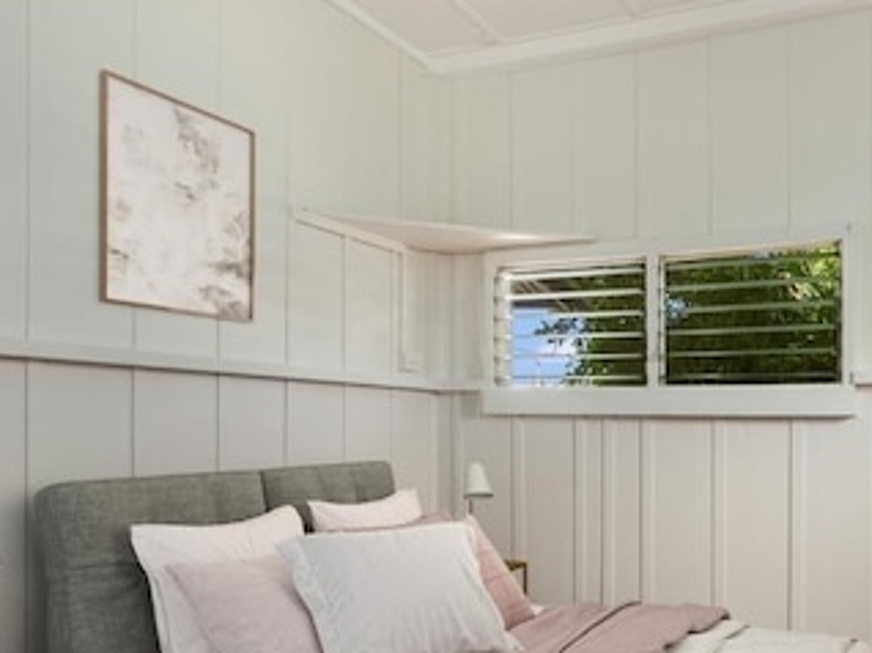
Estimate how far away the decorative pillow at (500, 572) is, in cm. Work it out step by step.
Edge pixels: (466, 515), (523, 623)
Actual size ≈ 40.4 cm
Size in the image = √((523 - 466)² + (623 - 515)²) = 122 px
Focal length ≈ 850 px
Distance = focal length · actual size / size in the image = 850 · 40.4 / 122 = 281.5 cm
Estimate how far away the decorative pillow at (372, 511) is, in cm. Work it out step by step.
Edge pixels: (311, 519), (421, 505)
Actual size ≈ 38.2 cm
Size in the image = √((421 - 311)² + (519 - 505)²) = 111 px
Distance = focal length · actual size / size in the image = 850 · 38.2 / 111 = 292.5 cm
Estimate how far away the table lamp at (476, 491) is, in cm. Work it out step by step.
Edge pixels: (479, 461), (473, 517)
Actual size ≈ 24.3 cm
Size in the image = √((479 - 473)² + (517 - 461)²) = 56 px
Distance = focal length · actual size / size in the image = 850 · 24.3 / 56 = 368.8 cm
